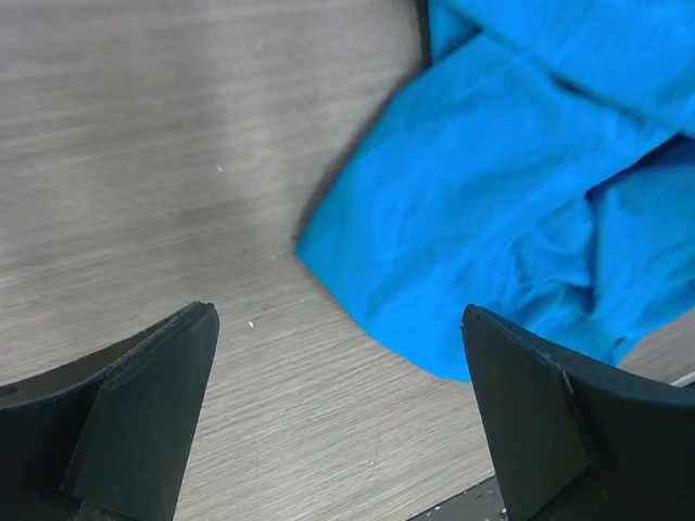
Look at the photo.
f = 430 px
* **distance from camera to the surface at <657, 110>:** 199 millimeters
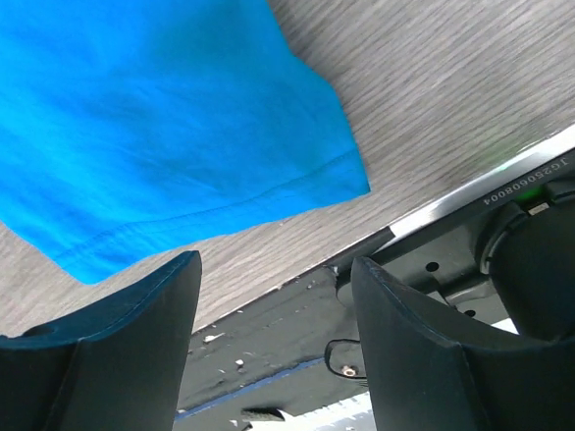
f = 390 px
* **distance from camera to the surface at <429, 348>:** 75 millimeters
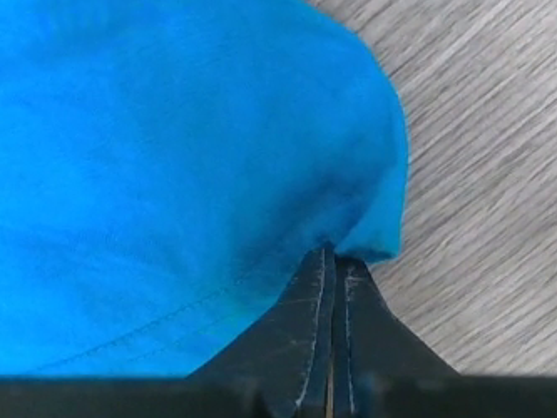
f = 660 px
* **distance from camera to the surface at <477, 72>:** 136 millimeters
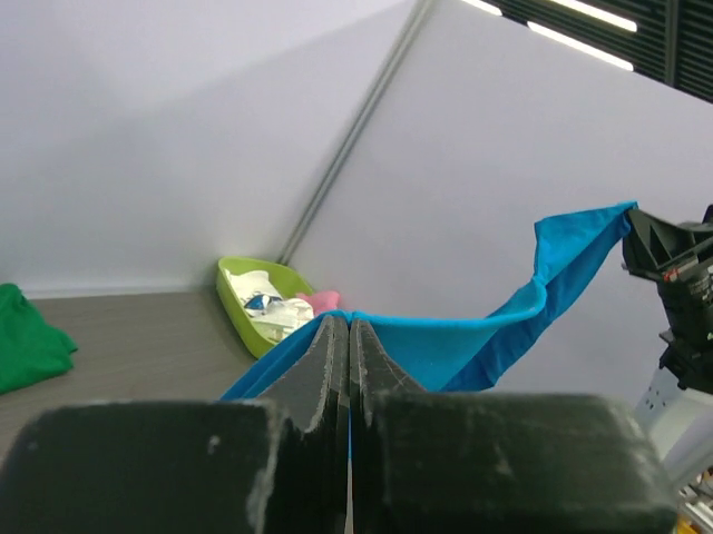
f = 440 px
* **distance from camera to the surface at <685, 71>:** 2863 millimeters
